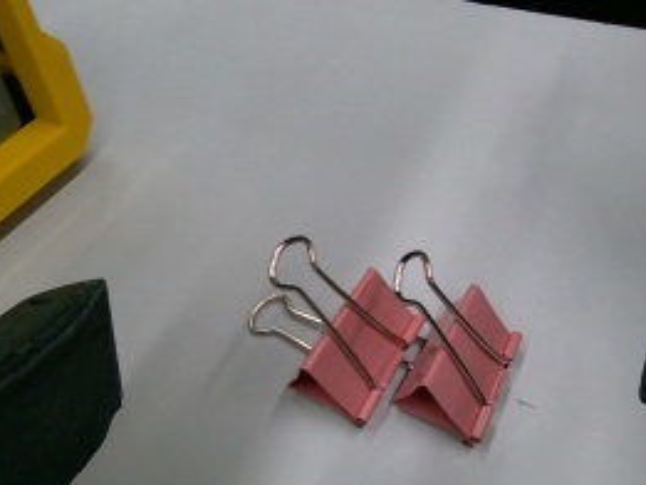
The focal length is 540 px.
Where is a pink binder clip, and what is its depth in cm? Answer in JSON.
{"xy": [451, 387], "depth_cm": 15.6}
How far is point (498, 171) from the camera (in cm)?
24.3
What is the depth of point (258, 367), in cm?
17.7
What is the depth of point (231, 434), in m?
0.162
